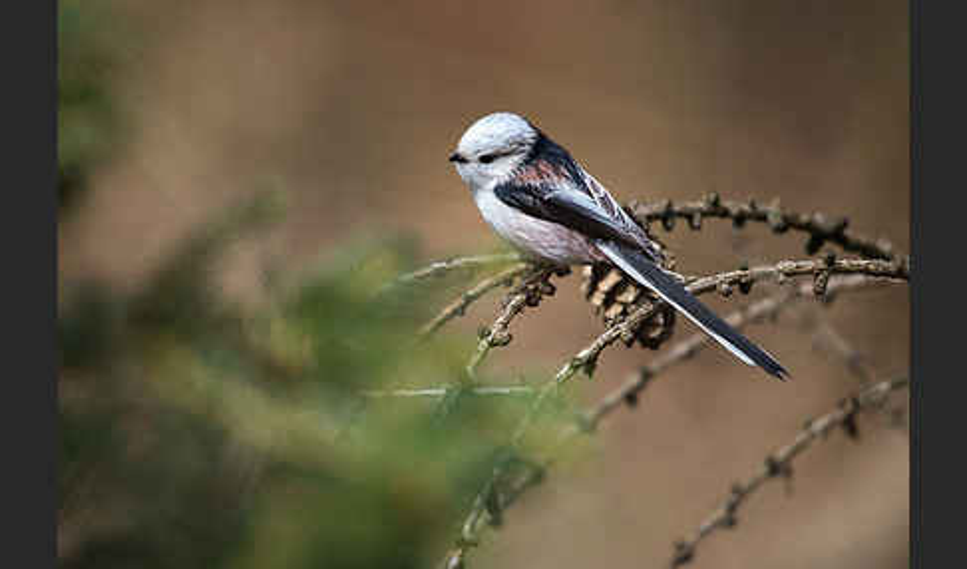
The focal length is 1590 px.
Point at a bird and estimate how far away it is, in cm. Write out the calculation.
Pixel: (574, 219)
Edge pixels: (462, 136), (784, 379)
Size in pixels = sqrt((784 - 462)**2 + (379 - 136)**2) = 403 px
Physical size ~ 12.8 cm
Depth = focal length * physical size / size in pixels = 1590 * 12.8 / 403 = 50.5 cm
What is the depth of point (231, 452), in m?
0.398
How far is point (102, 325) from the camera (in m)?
0.464
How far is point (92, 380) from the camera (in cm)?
45.5
